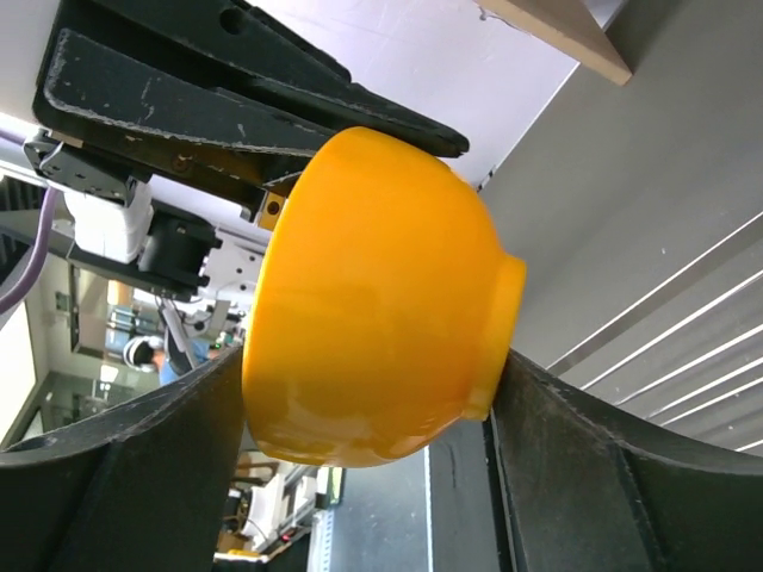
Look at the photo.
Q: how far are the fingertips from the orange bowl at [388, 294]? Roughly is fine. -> 0.04m
